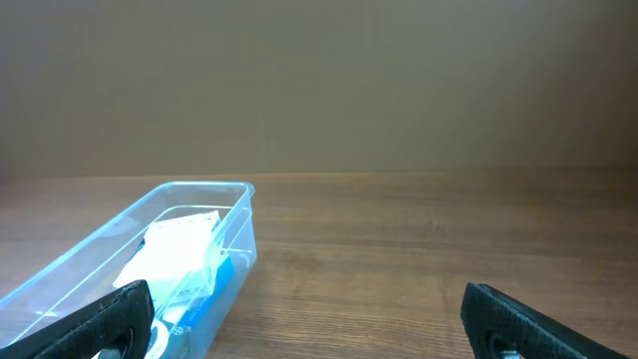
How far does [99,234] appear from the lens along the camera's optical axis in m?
0.32

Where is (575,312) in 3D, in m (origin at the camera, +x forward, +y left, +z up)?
(0.298, -0.242, -0.125)

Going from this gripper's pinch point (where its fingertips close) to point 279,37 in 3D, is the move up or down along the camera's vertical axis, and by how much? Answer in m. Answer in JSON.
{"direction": "up", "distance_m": 0.259}

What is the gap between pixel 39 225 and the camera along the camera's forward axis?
21.48 inches

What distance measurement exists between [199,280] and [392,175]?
0.40 m

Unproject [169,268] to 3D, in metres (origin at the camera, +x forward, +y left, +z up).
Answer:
(0.293, 0.133, -0.082)

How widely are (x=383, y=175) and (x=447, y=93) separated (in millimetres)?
175

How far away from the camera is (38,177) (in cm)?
75.0

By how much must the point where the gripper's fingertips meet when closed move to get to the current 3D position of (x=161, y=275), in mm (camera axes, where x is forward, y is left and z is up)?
(192, 137, -52)

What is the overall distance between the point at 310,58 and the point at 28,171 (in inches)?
28.42

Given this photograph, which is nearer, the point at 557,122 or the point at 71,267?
the point at 71,267

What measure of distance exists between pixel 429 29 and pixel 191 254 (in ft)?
1.45

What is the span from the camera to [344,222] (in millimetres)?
470

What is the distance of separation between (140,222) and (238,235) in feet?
0.40

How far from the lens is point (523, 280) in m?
0.34

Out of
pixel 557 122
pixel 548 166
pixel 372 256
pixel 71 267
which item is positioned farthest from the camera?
pixel 548 166

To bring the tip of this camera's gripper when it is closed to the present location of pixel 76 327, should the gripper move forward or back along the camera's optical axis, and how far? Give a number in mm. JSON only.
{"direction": "back", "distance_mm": 30}

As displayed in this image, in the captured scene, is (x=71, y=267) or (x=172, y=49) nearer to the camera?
(x=71, y=267)

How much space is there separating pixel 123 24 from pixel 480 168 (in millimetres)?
668

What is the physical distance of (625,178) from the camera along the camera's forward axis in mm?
507

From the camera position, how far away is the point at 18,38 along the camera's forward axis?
59.4 centimetres

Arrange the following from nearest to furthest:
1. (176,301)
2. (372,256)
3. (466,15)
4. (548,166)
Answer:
(176,301) < (372,256) < (466,15) < (548,166)

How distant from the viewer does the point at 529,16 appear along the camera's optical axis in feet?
1.46

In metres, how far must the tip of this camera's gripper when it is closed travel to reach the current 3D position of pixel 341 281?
0.28

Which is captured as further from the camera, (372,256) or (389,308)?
(372,256)

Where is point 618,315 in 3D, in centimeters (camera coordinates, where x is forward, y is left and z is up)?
(29.2, -27.5, -12.5)

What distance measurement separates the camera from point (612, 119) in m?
0.49
